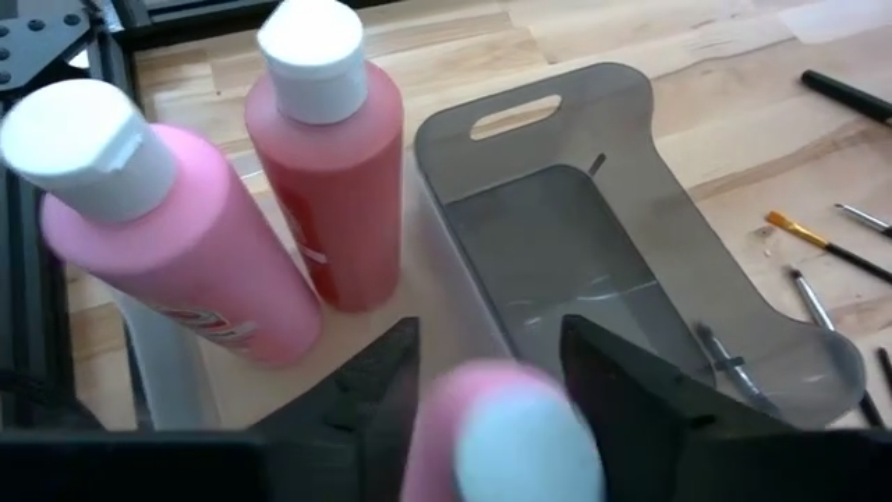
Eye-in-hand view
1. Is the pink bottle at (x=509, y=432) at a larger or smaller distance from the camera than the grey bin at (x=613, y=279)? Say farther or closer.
closer
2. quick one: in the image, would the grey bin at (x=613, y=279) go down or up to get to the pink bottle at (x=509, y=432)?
down
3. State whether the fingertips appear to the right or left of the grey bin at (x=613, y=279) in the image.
left
